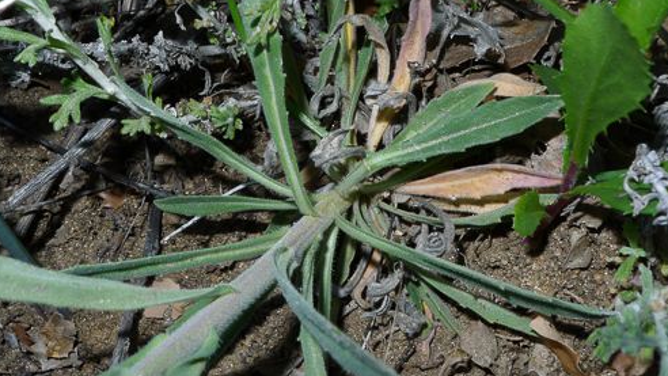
### distance camera the curled dry leaf @ x=405, y=61
Answer in centimeters. Reply in plain English.
I'd estimate 22.6 cm.

### distance camera the serrated green leaf @ x=599, y=78
Answer in centimeters. Reply in plain English.
I'd estimate 17.7 cm.

### distance camera the narrow lanceolate leaf @ x=471, y=276
Answer in centimeters. Reply in plain English.
I'd estimate 19.5 cm.

### distance camera pixel x=349, y=45
Answer in centimeters. Reply in plain English.
I'd estimate 23.2 cm.

### distance camera pixel x=185, y=226
Answer in centimeters. Reply in plain English.
I'd estimate 24.6 cm.

